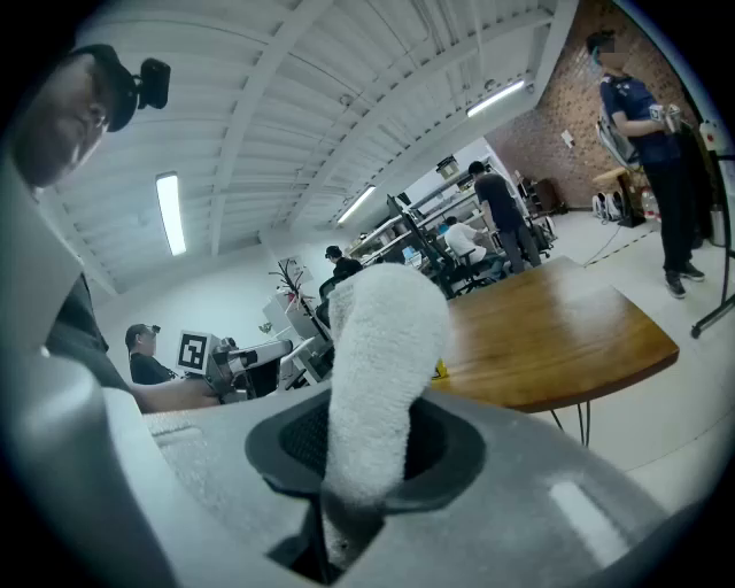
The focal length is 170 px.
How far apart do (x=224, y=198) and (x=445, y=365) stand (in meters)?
2.487

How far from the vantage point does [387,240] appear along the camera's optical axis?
397.5cm

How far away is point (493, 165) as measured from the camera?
235.2 centimetres

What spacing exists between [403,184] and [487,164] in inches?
72.49

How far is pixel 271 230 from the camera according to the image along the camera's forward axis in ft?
9.917

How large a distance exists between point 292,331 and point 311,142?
2.365m

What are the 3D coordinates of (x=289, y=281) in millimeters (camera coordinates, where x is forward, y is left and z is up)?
(1904, 930, 138)

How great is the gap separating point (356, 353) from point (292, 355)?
1929mm

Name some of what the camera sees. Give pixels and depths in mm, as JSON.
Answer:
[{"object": "cloth", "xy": [379, 357], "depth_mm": 80}]

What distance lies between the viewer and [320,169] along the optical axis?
2.298 metres

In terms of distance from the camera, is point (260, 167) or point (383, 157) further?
point (383, 157)

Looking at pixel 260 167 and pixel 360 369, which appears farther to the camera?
pixel 260 167

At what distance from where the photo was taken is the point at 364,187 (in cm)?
360.9

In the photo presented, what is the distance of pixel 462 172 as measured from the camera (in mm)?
2473

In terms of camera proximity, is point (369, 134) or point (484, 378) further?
point (369, 134)

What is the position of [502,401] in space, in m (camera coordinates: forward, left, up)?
(0.226, -0.227, -0.185)

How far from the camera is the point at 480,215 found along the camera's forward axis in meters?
2.613

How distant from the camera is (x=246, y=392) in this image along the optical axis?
8.67 inches
